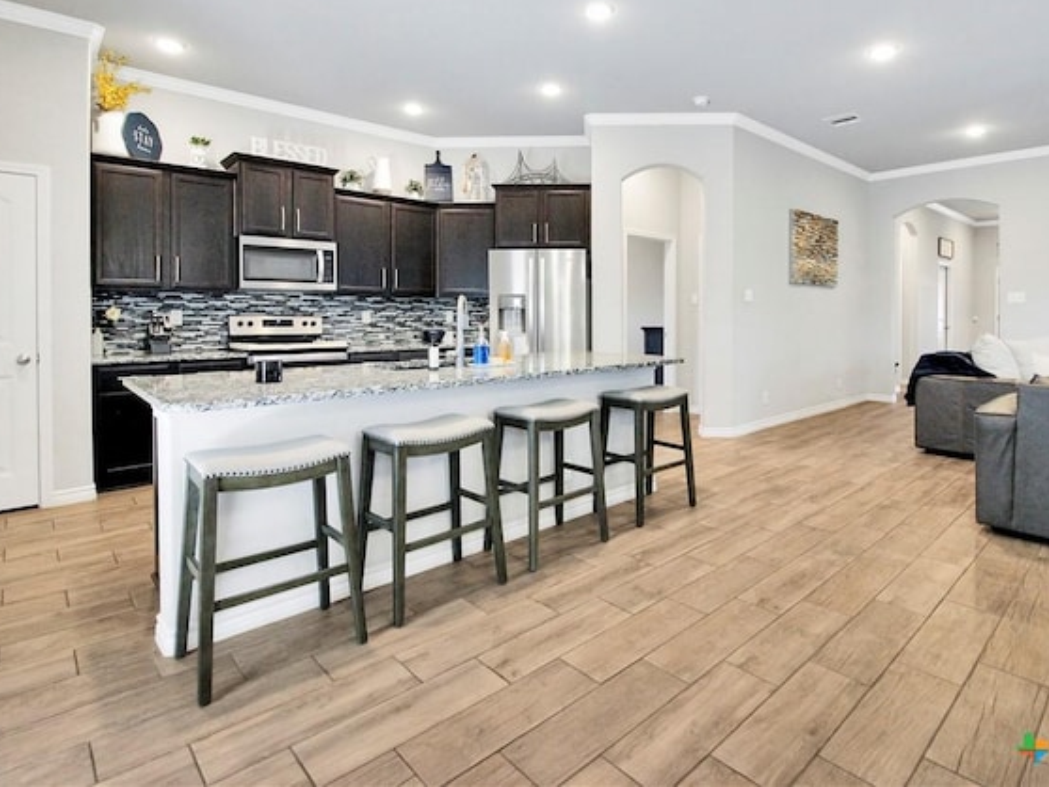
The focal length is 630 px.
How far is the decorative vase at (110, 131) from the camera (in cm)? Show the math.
Endpoints: (110, 111), (110, 155)
Real span ≈ 30.1 cm
Span in pixels = 155 - 111 = 44 px
Depth = focal length · real span / span in pixels = 630 · 30.1 / 44 = 431.0 cm
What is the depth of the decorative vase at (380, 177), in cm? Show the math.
Endpoints: (379, 157), (383, 193)
Real span ≈ 33.2 cm
Span in pixels = √((383 - 379)² + (193 - 157)²) = 36 px
Depth = focal length · real span / span in pixels = 630 · 33.2 / 36 = 581.0 cm
